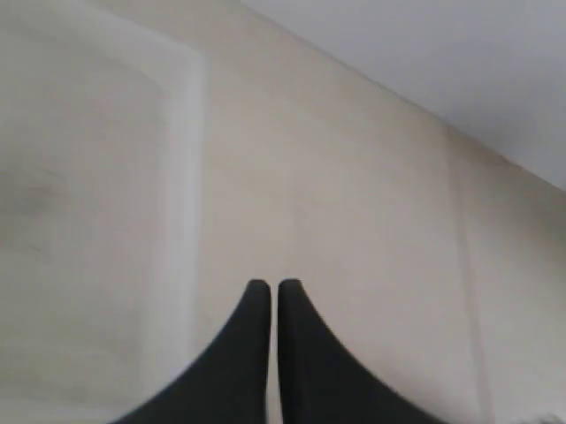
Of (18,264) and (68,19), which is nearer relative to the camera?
(18,264)

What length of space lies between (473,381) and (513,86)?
397mm

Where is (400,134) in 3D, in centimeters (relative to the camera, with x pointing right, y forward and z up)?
(17.5, 64.3, 8.6)

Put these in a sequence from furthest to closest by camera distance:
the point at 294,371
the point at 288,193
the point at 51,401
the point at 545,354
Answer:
the point at 545,354 > the point at 288,193 > the point at 51,401 > the point at 294,371

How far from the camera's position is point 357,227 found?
52.9 centimetres

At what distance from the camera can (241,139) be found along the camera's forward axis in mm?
505

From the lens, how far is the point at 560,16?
523 millimetres

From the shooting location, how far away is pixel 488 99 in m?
0.64

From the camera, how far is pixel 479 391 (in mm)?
500

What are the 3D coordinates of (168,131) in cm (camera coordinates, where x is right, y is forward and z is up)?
(-12.0, 46.4, 6.6)

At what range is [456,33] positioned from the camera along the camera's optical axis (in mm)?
558

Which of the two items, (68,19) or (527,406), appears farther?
(527,406)

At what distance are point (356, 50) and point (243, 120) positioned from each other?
20.4 cm

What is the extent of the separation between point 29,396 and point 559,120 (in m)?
0.73

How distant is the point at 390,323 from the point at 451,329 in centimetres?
9.0

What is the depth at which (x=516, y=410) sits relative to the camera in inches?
20.11

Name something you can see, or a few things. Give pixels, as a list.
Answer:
- faint translucent band (181, 177)

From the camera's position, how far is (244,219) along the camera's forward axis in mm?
462
